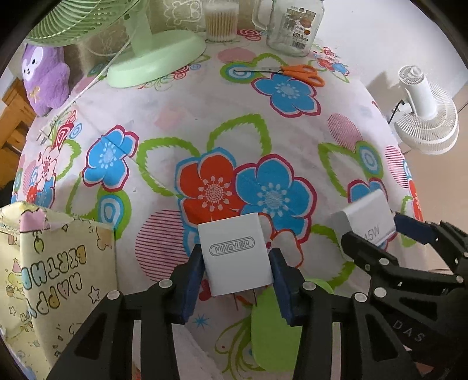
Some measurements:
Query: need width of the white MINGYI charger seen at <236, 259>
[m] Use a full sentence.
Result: In reality, the white MINGYI charger seen at <236, 259> is 0.038 meters wide.
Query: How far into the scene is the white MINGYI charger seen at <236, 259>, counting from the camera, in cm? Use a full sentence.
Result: Relative to the camera, the white MINGYI charger seen at <236, 259> sits at a depth of 10.3 centimeters.
